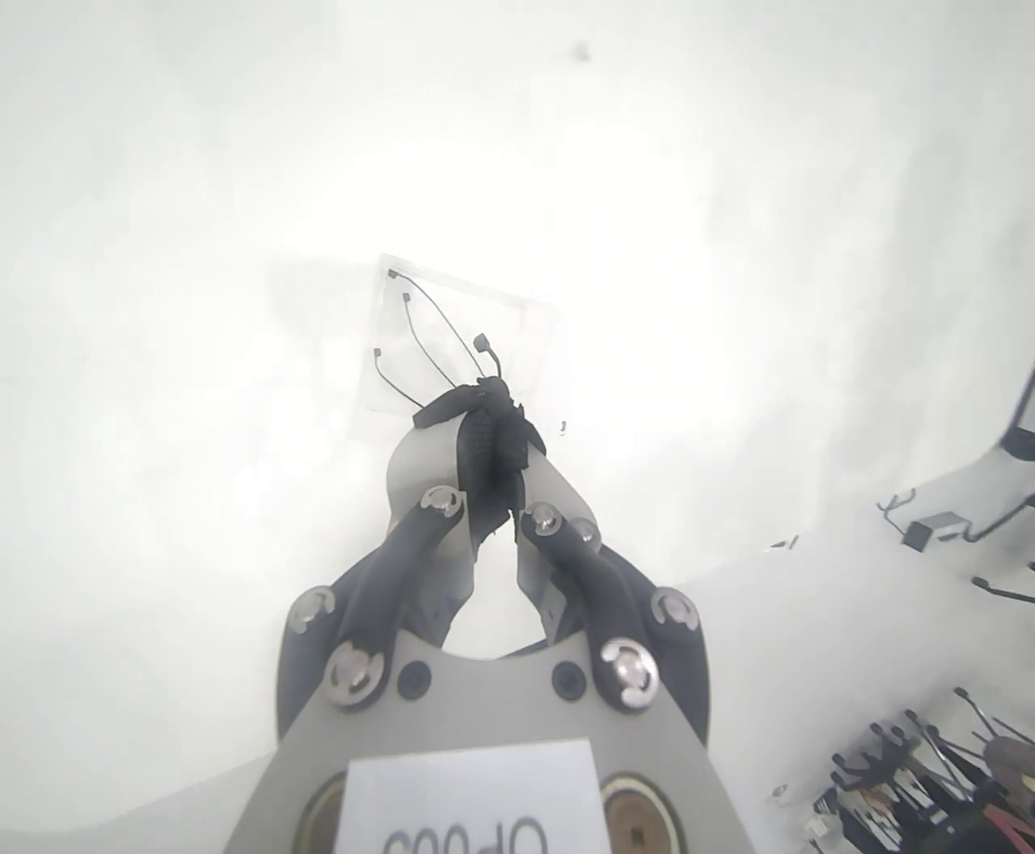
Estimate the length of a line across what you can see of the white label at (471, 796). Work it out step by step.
Actual size ≈ 3.3 cm
Opposite edges: (344, 796), (599, 796)
Apparent size = 599 - 344 = 255 px
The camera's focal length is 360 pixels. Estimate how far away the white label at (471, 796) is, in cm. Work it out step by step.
Depth = focal length · actual size / apparent size = 360 · 3.3 / 255 = 4.7 cm
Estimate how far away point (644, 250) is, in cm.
23.5
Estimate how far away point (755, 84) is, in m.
0.216
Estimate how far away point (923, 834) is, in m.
2.584
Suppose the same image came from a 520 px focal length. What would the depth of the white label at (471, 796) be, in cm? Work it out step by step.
Depth = focal length · actual size / apparent size = 520 · 3.3 / 255 = 6.7 cm
